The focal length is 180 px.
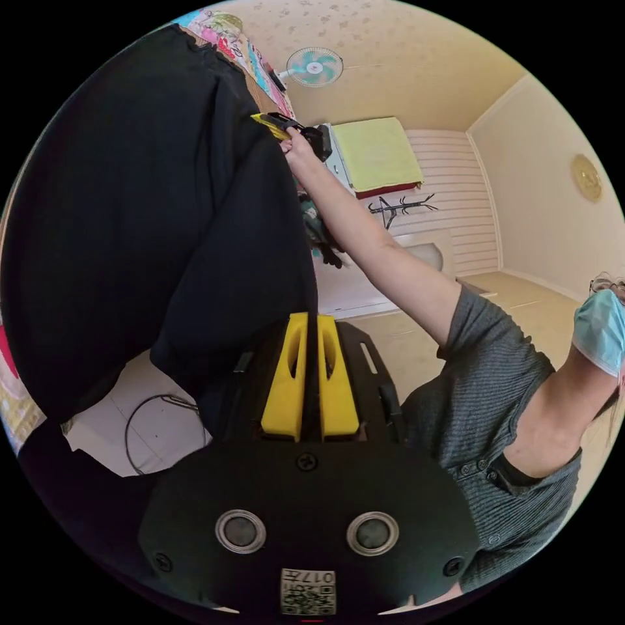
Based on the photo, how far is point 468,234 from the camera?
7.795 ft

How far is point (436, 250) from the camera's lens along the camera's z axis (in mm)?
2654

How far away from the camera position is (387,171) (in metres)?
2.009

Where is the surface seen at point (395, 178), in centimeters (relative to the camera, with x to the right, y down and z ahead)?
(115.9, -204.6, 203.8)

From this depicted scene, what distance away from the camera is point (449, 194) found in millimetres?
2187

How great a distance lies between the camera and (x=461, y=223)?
2.337m

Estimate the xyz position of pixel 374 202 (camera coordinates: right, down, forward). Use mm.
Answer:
(926, -1836, 2447)

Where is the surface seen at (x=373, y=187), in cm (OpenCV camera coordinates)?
(82.7, -190.0, 214.5)

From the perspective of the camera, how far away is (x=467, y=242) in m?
2.447

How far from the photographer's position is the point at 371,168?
2029mm

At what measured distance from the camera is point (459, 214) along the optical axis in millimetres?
2281

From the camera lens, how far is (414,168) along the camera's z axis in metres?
1.911
